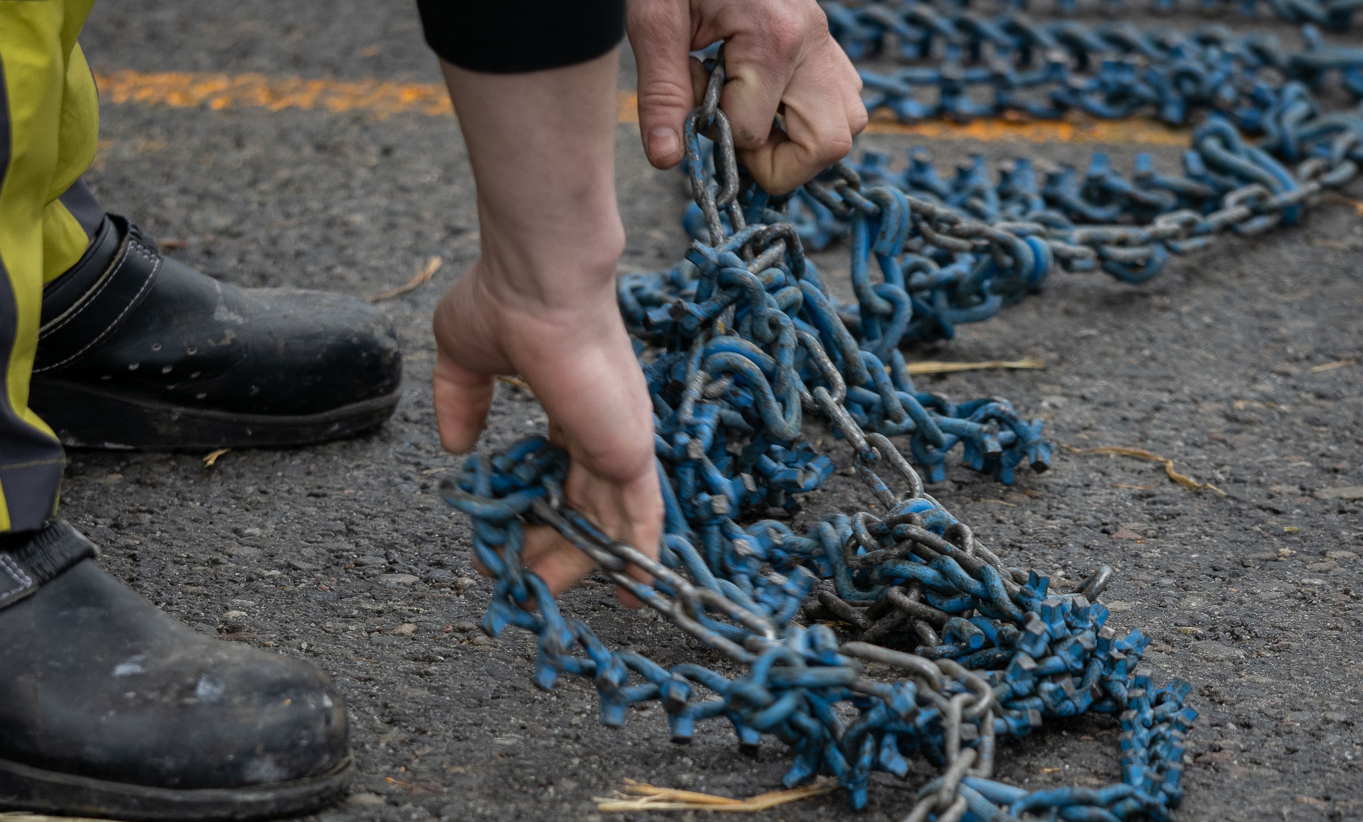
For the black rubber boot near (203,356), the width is 10 cm.
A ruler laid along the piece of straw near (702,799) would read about 12 cm.
